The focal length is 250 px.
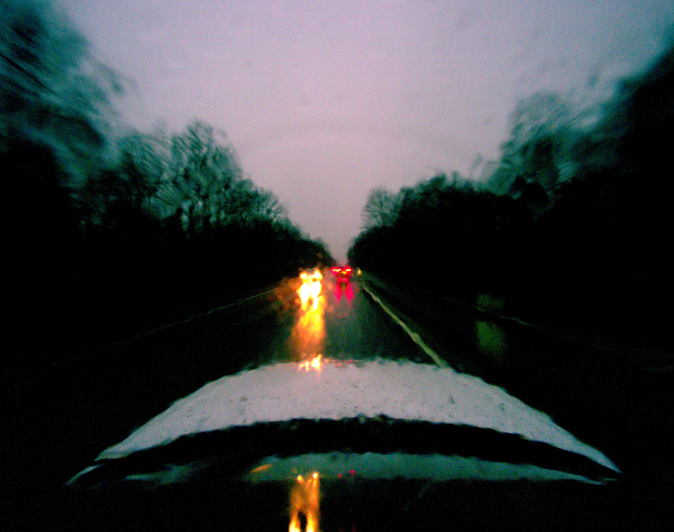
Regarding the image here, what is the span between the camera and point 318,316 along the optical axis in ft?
25.2

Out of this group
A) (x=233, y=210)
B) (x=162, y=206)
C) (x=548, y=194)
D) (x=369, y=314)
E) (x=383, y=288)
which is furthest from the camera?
(x=233, y=210)

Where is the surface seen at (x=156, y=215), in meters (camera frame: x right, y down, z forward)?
(-9.99, -2.63, 13.62)

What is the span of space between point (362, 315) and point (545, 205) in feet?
35.7

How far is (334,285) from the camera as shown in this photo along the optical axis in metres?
25.5

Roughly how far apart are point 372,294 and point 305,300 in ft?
11.8

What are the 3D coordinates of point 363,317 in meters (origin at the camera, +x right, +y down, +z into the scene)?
(0.63, 1.53, 7.43)

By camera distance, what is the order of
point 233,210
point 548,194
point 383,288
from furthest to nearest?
point 233,210
point 383,288
point 548,194

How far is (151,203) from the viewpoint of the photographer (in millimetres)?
13796

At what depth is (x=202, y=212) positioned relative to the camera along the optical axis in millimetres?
25299

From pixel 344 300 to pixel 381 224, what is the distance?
26.1 metres

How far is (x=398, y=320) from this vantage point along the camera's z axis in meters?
6.93

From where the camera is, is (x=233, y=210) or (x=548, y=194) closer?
(x=548, y=194)

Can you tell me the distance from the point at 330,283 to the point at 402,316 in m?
17.8

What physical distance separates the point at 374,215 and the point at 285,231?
54.0 ft

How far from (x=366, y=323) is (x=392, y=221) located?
3274cm

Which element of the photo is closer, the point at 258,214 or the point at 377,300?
the point at 377,300

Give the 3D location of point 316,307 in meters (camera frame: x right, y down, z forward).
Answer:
(-0.94, 1.55, 9.24)

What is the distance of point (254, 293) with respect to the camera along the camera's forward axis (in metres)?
16.6

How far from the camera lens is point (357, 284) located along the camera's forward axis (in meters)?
25.4

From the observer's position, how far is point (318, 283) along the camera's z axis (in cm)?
2837

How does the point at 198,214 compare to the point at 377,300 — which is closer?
the point at 377,300

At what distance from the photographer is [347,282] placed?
25.7m
